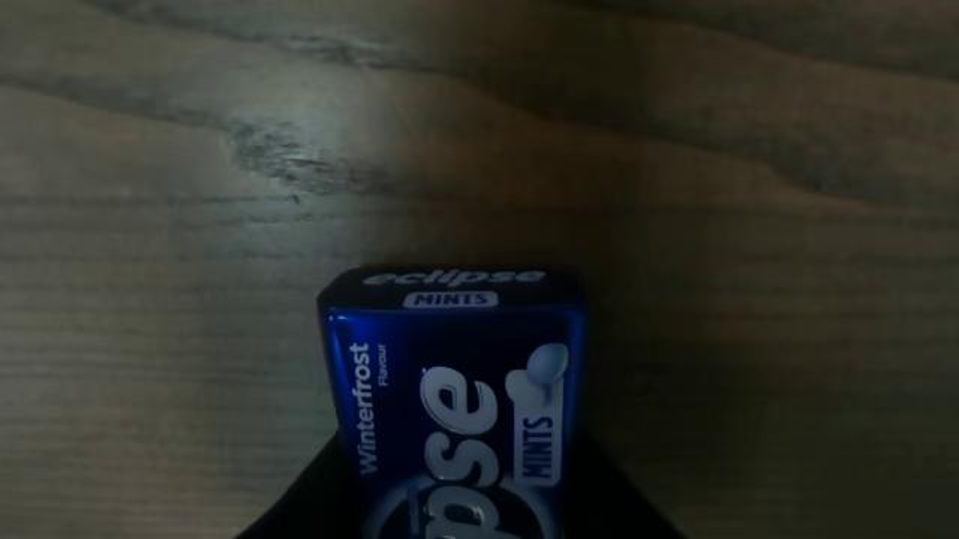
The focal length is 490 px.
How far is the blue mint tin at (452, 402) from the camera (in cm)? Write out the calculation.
Real size ~ 3.6 cm
Edges: (334, 402), (579, 402)
Apparent size = 579 - 334 = 245 px
Distance from the camera = focal length * real size / apparent size = 490 * 3.6 / 245 = 7.2 cm
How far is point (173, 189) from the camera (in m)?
0.085
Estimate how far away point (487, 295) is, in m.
0.073
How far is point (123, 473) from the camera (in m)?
0.102
